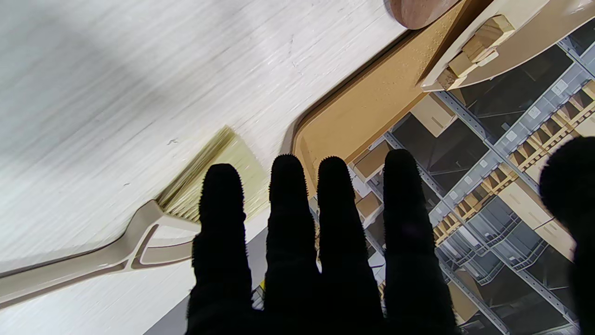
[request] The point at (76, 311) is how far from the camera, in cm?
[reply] 22.0 centimeters
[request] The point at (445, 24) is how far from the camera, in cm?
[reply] 28.8 centimeters
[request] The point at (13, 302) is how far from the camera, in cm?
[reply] 14.4 centimeters
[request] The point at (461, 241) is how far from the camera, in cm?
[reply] 56.3 centimeters
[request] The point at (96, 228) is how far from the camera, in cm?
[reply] 16.5 centimeters
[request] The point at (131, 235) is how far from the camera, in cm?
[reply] 18.3 centimeters
